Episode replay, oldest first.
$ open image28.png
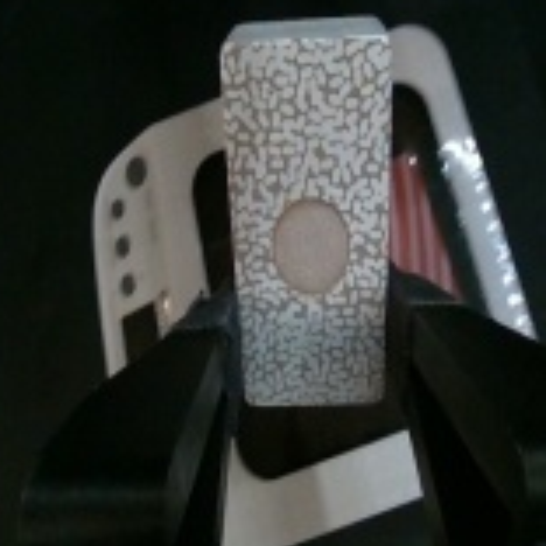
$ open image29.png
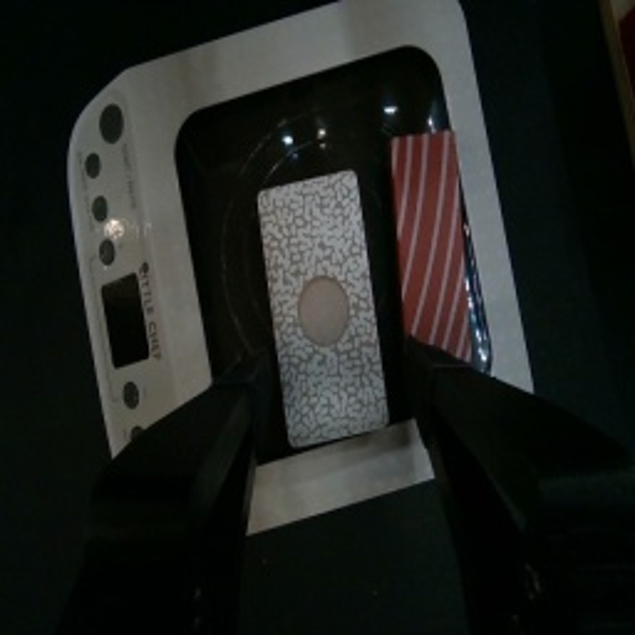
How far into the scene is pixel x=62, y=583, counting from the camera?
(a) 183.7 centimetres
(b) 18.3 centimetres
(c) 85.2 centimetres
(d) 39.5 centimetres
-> (b)
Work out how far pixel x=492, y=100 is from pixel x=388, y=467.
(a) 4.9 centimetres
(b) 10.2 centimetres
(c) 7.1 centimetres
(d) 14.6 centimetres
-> (d)
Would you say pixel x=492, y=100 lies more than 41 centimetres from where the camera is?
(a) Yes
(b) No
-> (b)
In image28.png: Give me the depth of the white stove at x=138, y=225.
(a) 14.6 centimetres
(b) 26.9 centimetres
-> (b)
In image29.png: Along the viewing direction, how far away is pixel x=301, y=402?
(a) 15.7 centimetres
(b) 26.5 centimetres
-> (a)
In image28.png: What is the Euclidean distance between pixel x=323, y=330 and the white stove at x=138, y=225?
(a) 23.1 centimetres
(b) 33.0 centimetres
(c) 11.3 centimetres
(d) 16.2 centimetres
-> (d)
